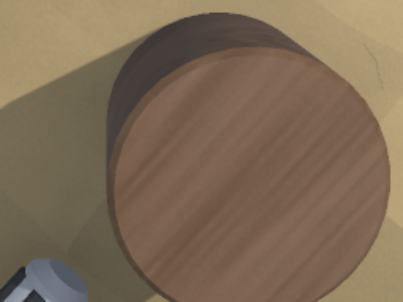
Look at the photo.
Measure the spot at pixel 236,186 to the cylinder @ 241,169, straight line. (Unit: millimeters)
approximately 3 mm
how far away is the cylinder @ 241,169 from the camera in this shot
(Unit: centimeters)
approximately 17.0 cm
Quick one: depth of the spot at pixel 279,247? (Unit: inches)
approximately 6.9 in
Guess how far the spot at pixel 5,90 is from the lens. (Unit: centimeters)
approximately 21.9 cm
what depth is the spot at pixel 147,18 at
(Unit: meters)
approximately 0.218 m
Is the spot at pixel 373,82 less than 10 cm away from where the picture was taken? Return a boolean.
false
